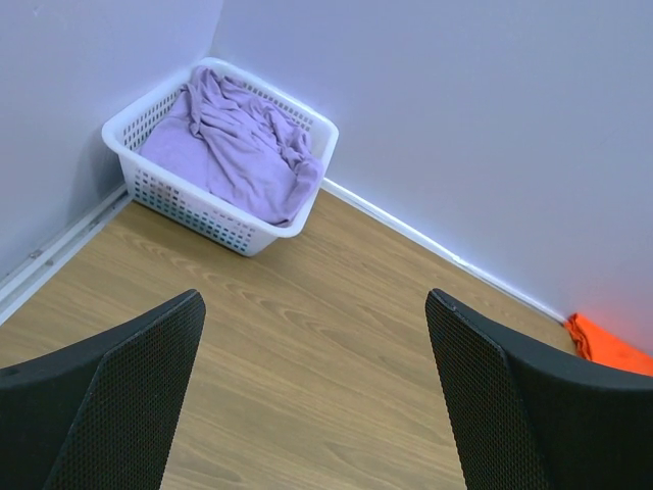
Relative to the camera, the spot at (541, 254) sits at a depth of 814mm.
Out of the spot at (633, 224) and the spot at (243, 29), the one further from the camera is the spot at (633, 224).
From the lens, the spot at (498, 34) is about 577mm away.
